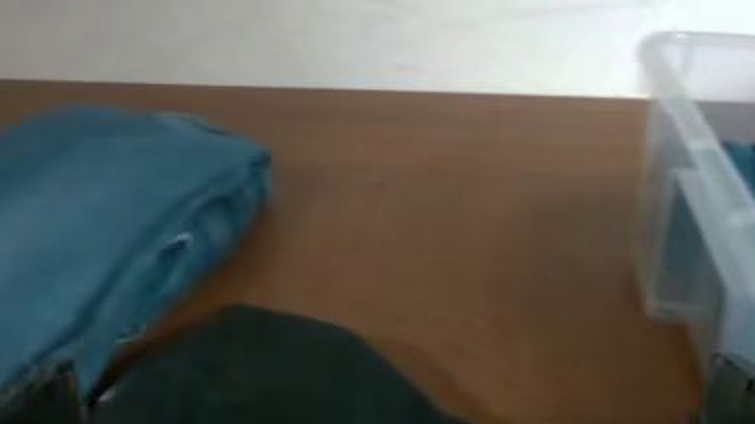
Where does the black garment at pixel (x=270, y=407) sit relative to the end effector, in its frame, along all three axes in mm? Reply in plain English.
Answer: 50 mm to the left, 123 mm down and 111 mm forward to reach the black garment at pixel (x=270, y=407).
